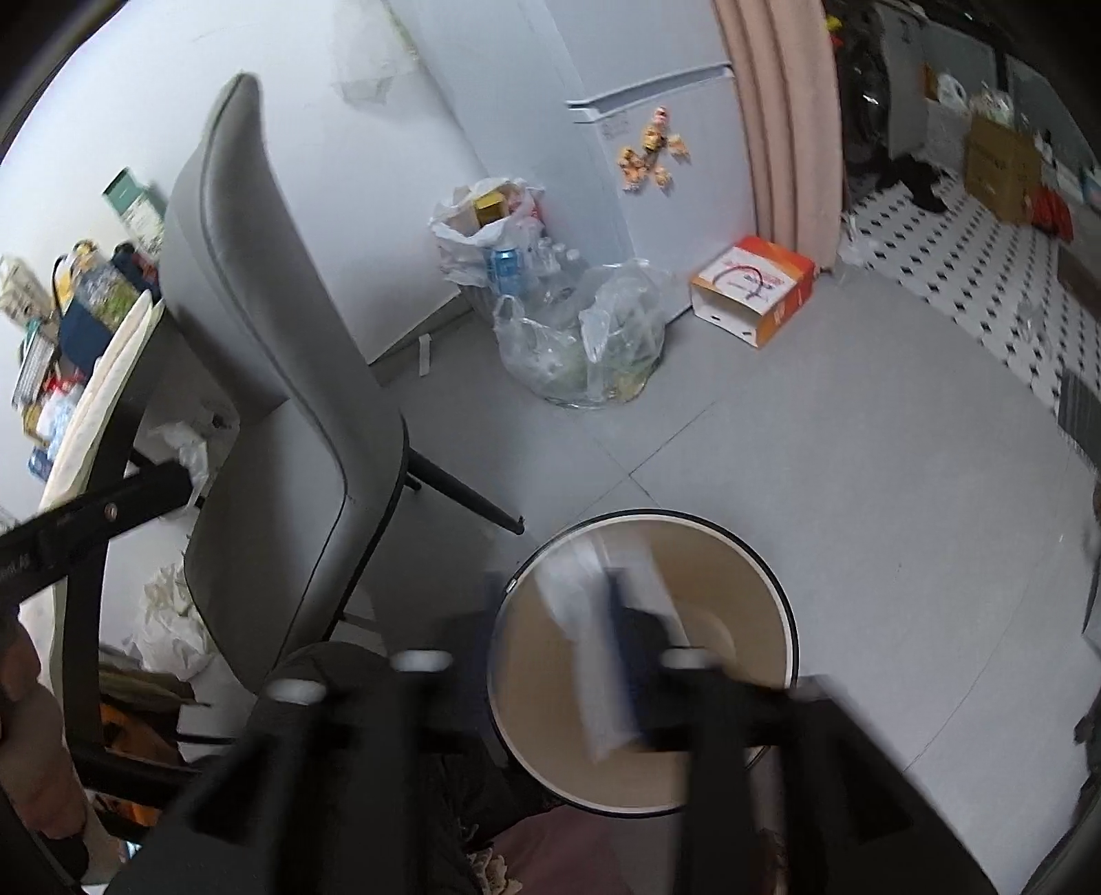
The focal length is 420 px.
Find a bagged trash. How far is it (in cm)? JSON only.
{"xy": [590, 346], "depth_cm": 75.3}
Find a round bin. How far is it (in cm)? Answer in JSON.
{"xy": [713, 573], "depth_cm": 33.3}
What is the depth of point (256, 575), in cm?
43.6
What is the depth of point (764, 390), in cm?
79.9
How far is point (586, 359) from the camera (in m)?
0.816
